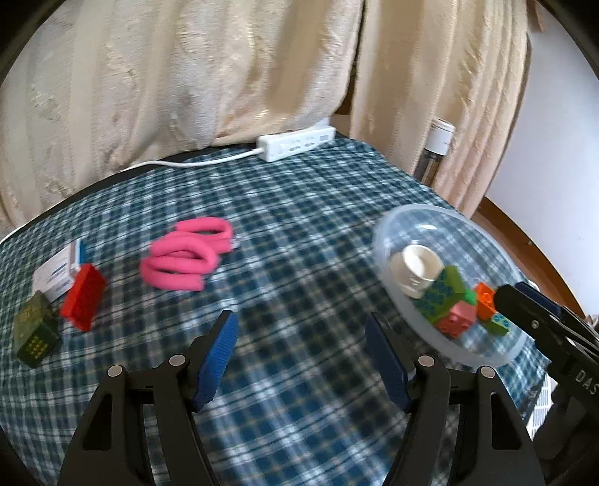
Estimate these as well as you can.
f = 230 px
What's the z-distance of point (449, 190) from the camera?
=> 40.4 in.
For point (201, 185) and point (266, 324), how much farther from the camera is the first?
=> 5.4 in.
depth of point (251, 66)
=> 12.4 in.
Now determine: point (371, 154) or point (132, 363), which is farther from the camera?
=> Point (371, 154).
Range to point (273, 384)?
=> 5.9 in.
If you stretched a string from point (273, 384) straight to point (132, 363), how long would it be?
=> 4.8 in.
